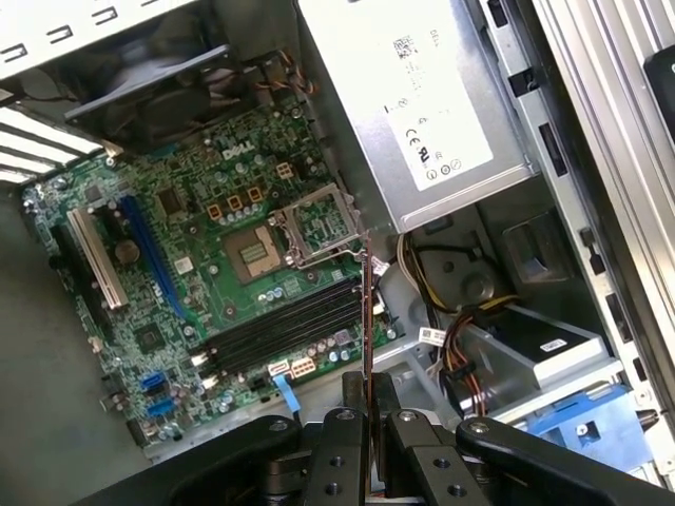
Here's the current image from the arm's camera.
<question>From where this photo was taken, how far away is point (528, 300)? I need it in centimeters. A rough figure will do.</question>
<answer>33 centimeters.</answer>
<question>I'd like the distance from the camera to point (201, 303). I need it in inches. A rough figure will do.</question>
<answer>14 inches.</answer>
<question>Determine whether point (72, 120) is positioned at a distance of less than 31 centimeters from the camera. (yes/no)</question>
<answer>Yes</answer>
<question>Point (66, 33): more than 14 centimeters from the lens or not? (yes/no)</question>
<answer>Yes</answer>
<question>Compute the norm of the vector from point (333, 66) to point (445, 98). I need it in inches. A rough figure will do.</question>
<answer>They're about 2 inches apart.</answer>
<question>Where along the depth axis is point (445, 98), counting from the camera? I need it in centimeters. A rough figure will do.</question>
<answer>Maybe 21 centimeters.</answer>
